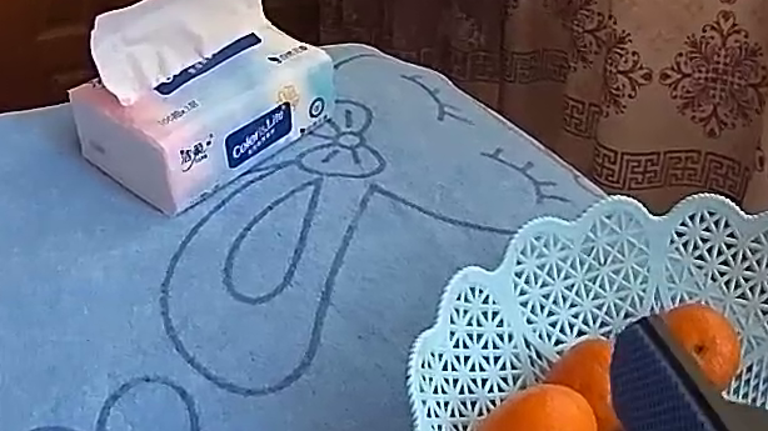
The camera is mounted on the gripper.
With the gripper fingers opening to 200 mm, is the tissue pack narrow enough to fit between them? Yep
Centring the tissue pack horizontally in the frame: does it need to travel right or left? Right
